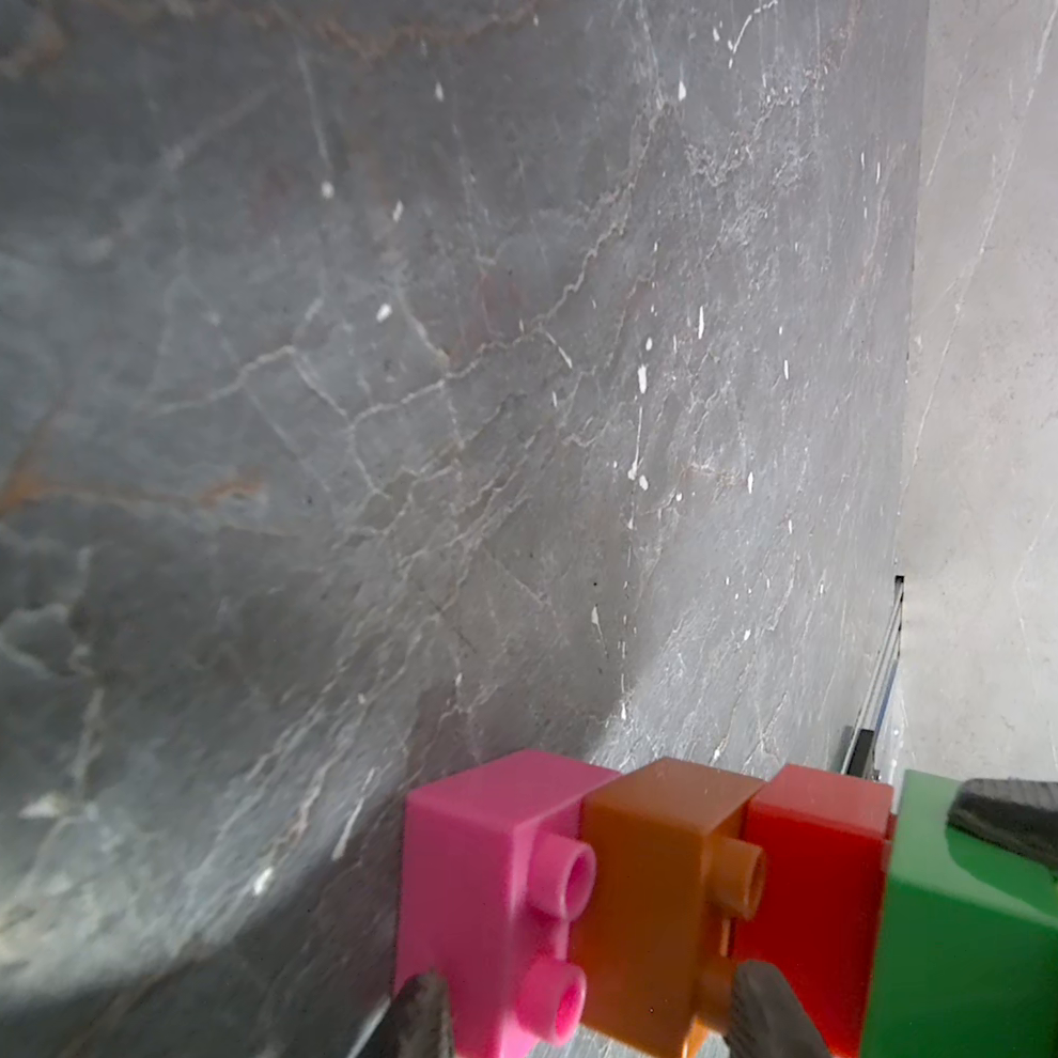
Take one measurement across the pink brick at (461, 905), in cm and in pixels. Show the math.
Real size ~ 2.3 cm
Endpoints: (401, 896), (570, 922)
Apparent size = sqrt((570 - 401)**2 + (922 - 896)**2) = 171 px
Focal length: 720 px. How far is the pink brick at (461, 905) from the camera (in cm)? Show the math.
Distance = focal length * real size / apparent size = 720 * 2.3 / 171 = 9.7 cm
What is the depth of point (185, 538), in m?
0.068
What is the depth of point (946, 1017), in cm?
8.4
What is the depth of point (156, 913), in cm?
7.0
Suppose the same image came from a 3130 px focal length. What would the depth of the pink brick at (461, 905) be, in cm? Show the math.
Distance = focal length * real size / apparent size = 3130 * 2.3 / 171 = 42.1 cm
